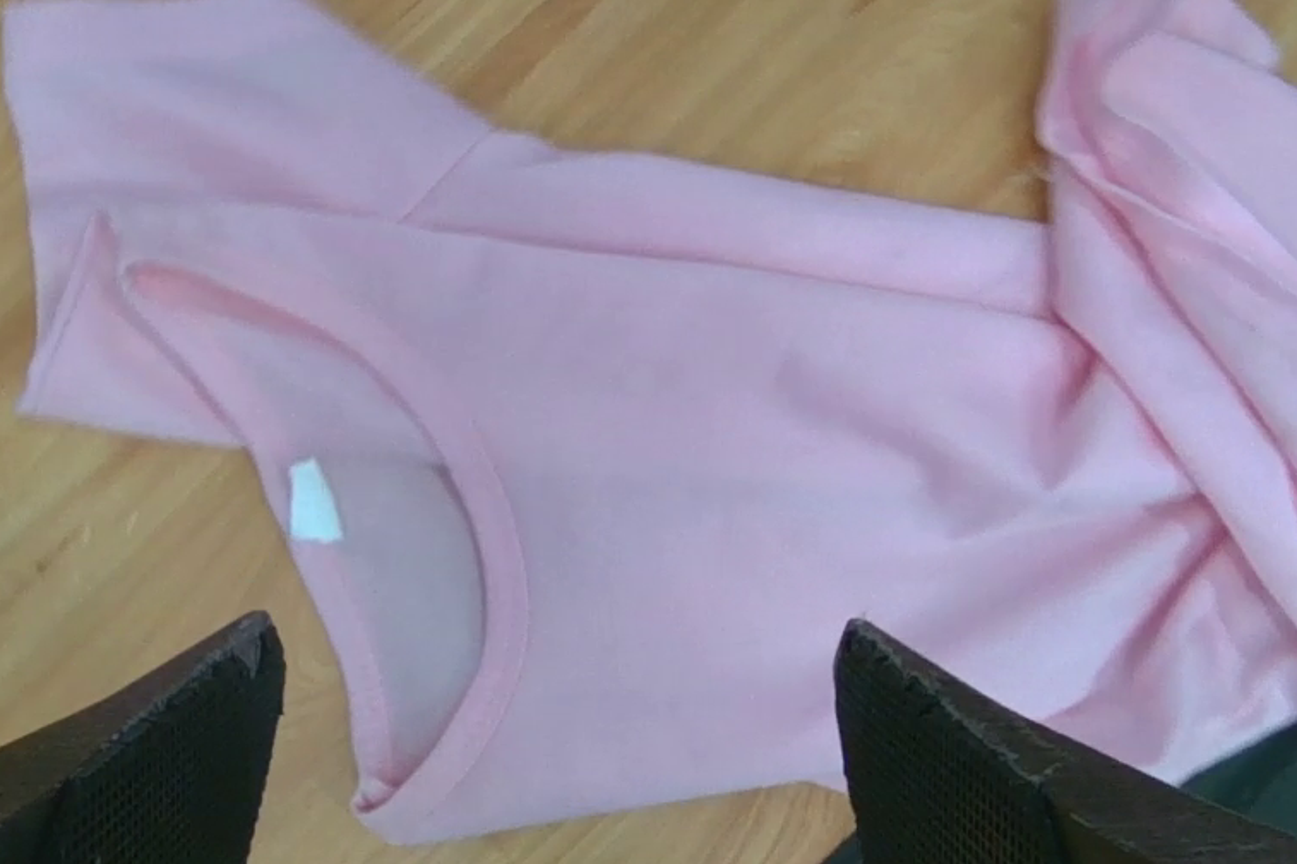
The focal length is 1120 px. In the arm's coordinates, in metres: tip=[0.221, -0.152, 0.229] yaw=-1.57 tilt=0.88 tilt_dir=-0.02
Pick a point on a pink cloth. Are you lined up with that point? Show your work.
Pink cloth: at (706, 407)
Going straight down, the gripper lands at: (542, 561)
Offset right in the image ≈ 0.053 m
Offset up in the image ≈ 0.051 m
Image right, in the arm's axes = (cos(yaw), sin(yaw)) = (cos(-1.57), sin(-1.57)) = (0.001, -1.000)
Image up, in the arm's axes = (-sin(yaw), cos(yaw)) = (1.000, 0.001)
Move = offset right * image right + offset up * image up = 0.053 * (0.001, -1.000) + 0.051 * (1.000, 0.001) = (0.051, -0.053) m
New position = tip + move = (0.221, -0.152) + (0.051, -0.053) = (0.272, -0.205) m
Length of the move = sqrt(0.051^2 + (-0.053)^2) = 0.074 m
Lined up (within 0.02 m)? 0.074 >= 0.02, so no
